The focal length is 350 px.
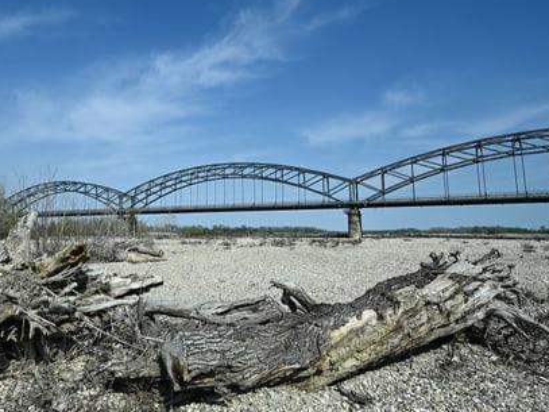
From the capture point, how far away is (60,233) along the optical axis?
9.69m

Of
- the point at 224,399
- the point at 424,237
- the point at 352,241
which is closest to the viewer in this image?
the point at 224,399

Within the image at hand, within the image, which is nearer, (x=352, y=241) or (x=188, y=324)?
(x=188, y=324)

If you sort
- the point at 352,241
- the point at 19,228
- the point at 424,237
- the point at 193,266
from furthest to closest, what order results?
the point at 424,237 → the point at 352,241 → the point at 193,266 → the point at 19,228

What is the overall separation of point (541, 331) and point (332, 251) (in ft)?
50.7

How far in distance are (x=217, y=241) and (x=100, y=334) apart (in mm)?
27199

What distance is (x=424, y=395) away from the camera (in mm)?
4118

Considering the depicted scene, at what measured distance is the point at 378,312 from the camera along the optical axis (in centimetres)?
432

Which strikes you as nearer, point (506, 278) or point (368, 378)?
point (368, 378)

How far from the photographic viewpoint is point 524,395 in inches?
170

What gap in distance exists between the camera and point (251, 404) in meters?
3.53

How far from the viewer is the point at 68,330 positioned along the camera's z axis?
3.98 metres

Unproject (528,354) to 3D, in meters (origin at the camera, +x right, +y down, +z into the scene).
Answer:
(3.27, 1.98, 5.38)

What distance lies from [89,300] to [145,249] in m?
10.7

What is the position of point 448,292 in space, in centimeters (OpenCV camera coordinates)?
(210, 109, 488)

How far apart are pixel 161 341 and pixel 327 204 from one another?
3772cm

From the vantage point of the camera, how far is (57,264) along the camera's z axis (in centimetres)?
436

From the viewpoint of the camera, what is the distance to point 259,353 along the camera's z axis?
146 inches

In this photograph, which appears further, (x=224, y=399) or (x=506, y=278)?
(x=506, y=278)

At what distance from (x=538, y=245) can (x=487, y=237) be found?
11.3m

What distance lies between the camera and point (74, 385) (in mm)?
3446

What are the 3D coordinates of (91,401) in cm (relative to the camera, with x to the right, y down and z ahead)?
(-184, 196, 327)

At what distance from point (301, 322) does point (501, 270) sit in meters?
3.35
